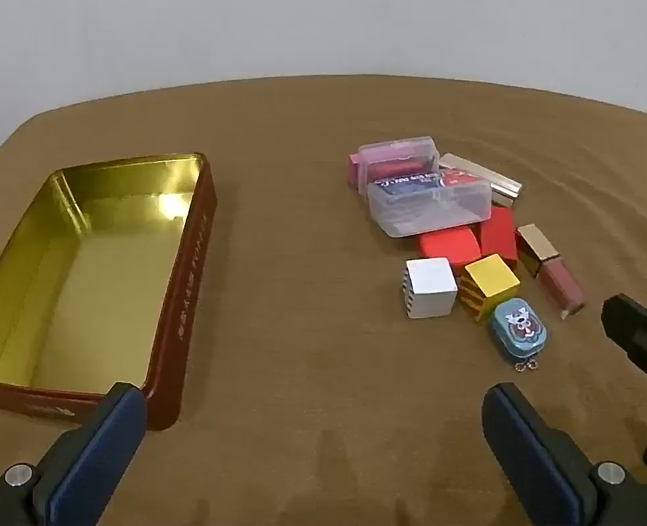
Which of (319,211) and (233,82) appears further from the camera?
(233,82)

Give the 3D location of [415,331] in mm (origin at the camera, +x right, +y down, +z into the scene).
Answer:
(63, 46, 268)

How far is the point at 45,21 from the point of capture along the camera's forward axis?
486 mm

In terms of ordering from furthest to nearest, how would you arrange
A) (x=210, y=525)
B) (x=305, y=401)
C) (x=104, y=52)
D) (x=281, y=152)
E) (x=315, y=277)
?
(x=104, y=52)
(x=281, y=152)
(x=315, y=277)
(x=305, y=401)
(x=210, y=525)

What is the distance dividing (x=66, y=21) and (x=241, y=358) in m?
0.652

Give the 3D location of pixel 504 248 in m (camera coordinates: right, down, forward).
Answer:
(0.143, -0.012, 0.296)

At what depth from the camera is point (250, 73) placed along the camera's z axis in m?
0.575

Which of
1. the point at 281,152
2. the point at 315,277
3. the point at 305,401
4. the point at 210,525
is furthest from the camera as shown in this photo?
the point at 281,152

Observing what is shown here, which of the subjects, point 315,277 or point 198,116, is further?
point 198,116

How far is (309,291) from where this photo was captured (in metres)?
0.294

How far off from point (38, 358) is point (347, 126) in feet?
1.266

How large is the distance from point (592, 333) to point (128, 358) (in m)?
0.346

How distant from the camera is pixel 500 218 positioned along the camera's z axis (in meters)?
0.316

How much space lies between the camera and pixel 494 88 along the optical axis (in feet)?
1.650

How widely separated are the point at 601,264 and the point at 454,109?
10.43 inches

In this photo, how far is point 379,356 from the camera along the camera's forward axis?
0.846 ft

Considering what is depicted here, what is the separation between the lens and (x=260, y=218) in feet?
1.127

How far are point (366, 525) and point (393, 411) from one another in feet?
0.237

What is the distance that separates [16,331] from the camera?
0.279 m

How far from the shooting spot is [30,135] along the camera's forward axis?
52.7 centimetres

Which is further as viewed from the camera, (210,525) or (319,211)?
(319,211)

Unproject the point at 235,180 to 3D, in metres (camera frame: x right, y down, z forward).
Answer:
(-0.084, -0.080, 0.379)

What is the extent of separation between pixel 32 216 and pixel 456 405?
0.407 metres
